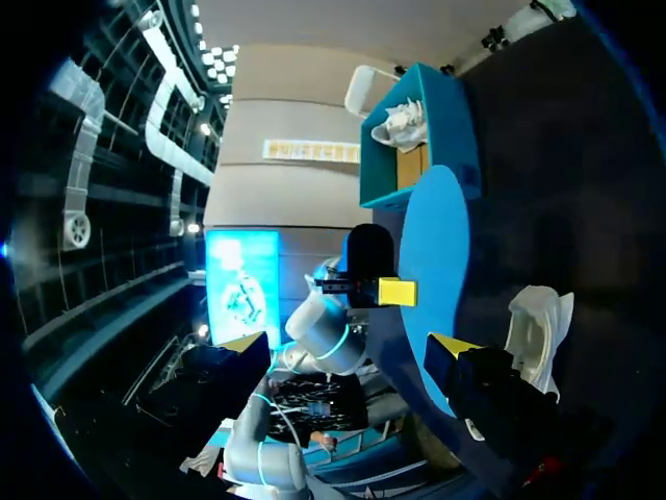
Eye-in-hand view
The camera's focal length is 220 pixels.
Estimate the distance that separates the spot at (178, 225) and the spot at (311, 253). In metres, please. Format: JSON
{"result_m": 4.46}
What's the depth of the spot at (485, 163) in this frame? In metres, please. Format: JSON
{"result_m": 0.36}
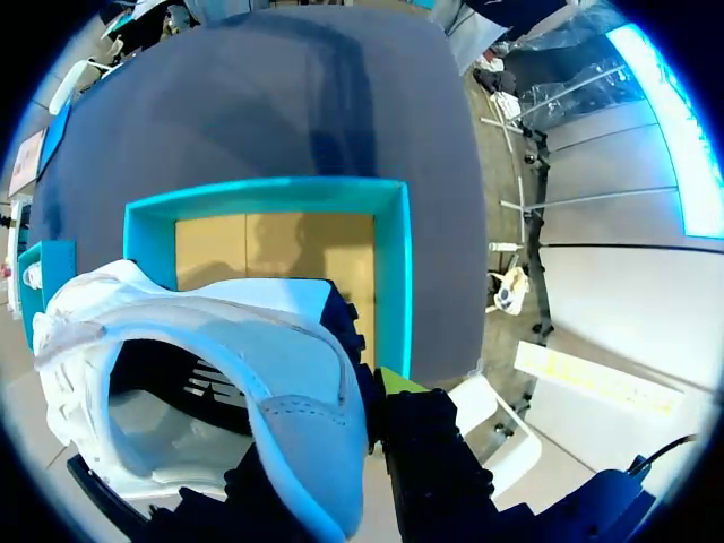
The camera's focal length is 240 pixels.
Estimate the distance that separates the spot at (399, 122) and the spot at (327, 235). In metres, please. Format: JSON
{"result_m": 0.26}
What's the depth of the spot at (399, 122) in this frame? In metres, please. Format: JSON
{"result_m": 0.39}
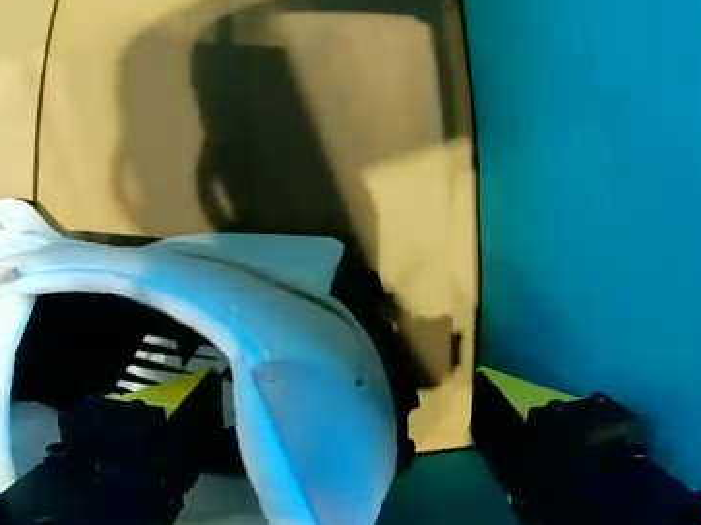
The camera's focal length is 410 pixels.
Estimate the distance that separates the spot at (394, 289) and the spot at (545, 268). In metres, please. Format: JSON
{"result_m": 0.07}
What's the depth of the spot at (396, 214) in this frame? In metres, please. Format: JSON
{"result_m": 0.17}
